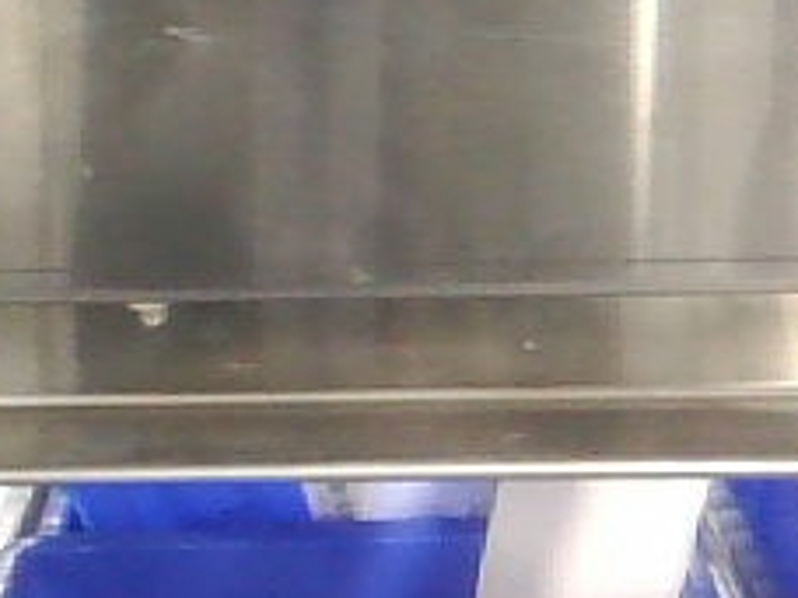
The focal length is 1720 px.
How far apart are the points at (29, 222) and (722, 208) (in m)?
0.105
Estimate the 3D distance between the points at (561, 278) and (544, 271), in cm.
0.3
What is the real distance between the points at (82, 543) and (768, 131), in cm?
68.8
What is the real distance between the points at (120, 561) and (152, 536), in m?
0.023
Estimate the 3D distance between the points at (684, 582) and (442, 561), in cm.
12.7
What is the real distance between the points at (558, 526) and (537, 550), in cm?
1.7
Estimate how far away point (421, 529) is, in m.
0.914
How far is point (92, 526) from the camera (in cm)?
91.8
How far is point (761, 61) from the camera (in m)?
0.256
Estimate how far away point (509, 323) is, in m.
0.299
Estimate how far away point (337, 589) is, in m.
0.876
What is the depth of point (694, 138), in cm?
25.8
